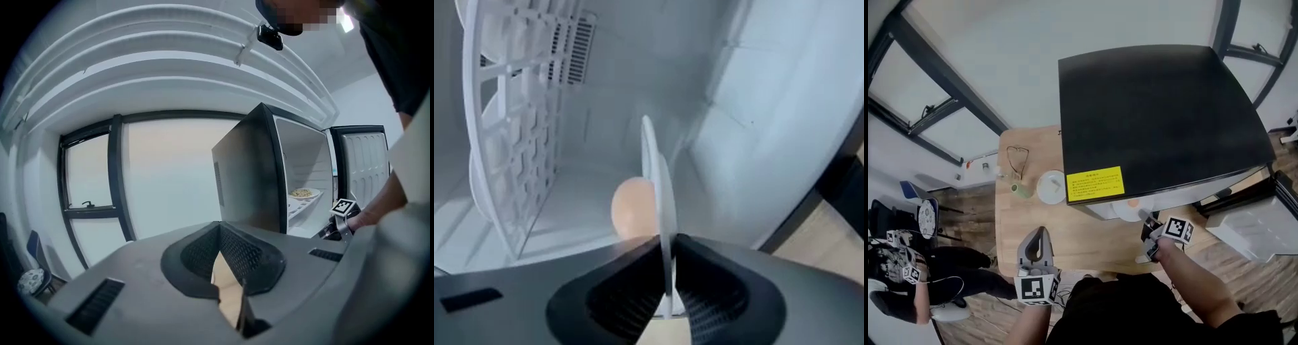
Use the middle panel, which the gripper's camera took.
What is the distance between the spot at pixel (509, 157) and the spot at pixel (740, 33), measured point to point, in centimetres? 22.7
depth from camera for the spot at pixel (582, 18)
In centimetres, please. 18.2
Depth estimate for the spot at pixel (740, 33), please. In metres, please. 0.134
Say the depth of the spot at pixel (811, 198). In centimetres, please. 8.4
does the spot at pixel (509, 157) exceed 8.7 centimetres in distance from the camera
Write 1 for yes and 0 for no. 1
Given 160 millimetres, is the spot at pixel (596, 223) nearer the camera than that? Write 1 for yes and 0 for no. 0
